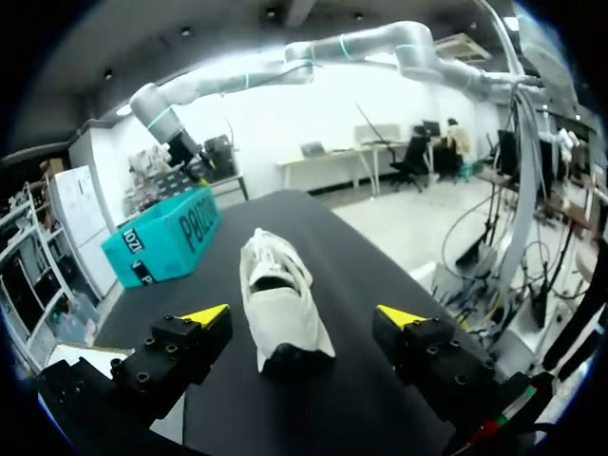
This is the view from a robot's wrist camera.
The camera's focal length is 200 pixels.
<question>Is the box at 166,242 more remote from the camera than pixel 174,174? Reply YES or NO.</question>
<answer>NO</answer>
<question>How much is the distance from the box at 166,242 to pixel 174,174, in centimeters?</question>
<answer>Close to 265.0 cm.</answer>
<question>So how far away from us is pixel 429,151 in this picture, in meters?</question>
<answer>It's roughly 2.911 m from the lens.</answer>
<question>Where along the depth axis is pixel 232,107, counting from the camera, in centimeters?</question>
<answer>Pixel 232,107 sits about 247.3 cm away.</answer>
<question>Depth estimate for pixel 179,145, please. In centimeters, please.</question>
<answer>Close to 46.0 cm.</answer>
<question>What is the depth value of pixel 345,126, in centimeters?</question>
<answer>303.3 cm.</answer>
